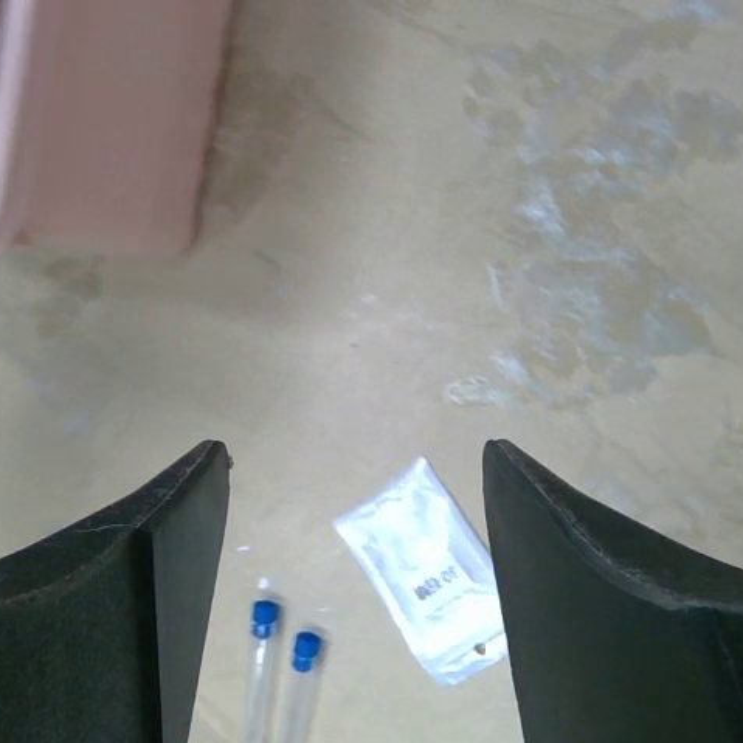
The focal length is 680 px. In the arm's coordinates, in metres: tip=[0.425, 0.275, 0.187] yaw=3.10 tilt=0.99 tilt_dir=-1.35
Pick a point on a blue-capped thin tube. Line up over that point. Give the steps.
Blue-capped thin tube: pixel (264, 655)
Where the gripper would land: (500, 430)
Gap right in the image ~ -0.128 m
Gap up in the image ~ -0.121 m
Image right, in the arm's axes = (cos(yaw), sin(yaw)) = (cos(3.10), sin(3.10)) = (-0.999, 0.042)
Image up, in the arm's axes = (-sin(yaw), cos(yaw)) = (-0.042, -0.999)
Move = gap right * image right + gap up * image up = -0.128 * (-0.999, 0.042) + (-0.121) * (-0.042, -0.999) = (0.133, 0.116) m
Goal = tip + move = (0.425, 0.275) + (0.133, 0.116) = (0.558, 0.391) m
Distance to move = sqrt(0.133**2 + 0.116**2) = 0.176 m
Already lined up (within 0.02 m)? 0.176 >= 0.02, so no
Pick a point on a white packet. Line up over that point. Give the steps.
White packet: pixel (419, 551)
Where the gripper would land: (500, 430)
Gap right in the image ~ -0.041 m
Gap up in the image ~ -0.059 m
Image right, in the arm's axes = (cos(yaw), sin(yaw)) = (cos(3.10), sin(3.10)) = (-0.999, 0.042)
Image up, in the arm's axes = (-sin(yaw), cos(yaw)) = (-0.042, -0.999)
Move = gap right * image right + gap up * image up = -0.041 * (-0.999, 0.042) + (-0.059) * (-0.042, -0.999) = (0.043, 0.057) m
Goal = tip + move = (0.425, 0.275) + (0.043, 0.057) = (0.468, 0.332) m
Distance to move = sqrt(0.043**2 + 0.057**2) = 0.071 m
Already lined up (within 0.02 m)? 0.071 >= 0.02, so no
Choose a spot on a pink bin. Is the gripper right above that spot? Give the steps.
Pink bin: pixel (95, 70)
Where the gripper would land: (500, 430)
Gap right in the image ~ -0.139 m
Gap up in the image ~ 0.145 m
Image right, in the arm's axes = (cos(yaw), sin(yaw)) = (cos(3.10), sin(3.10)) = (-0.999, 0.042)
Image up, in the arm's axes = (-sin(yaw), cos(yaw)) = (-0.042, -0.999)
Move = gap right * image right + gap up * image up = -0.139 * (-0.999, 0.042) + 0.145 * (-0.042, -0.999) = (0.133, -0.151) m
Goal = tip + move = (0.425, 0.275) + (0.133, -0.151) = (0.558, 0.124) m
Distance to move = sqrt(0.133**2 + (-0.151)**2) = 0.201 m
Lined up (within 0.02 m)? 0.201 >= 0.02, so no
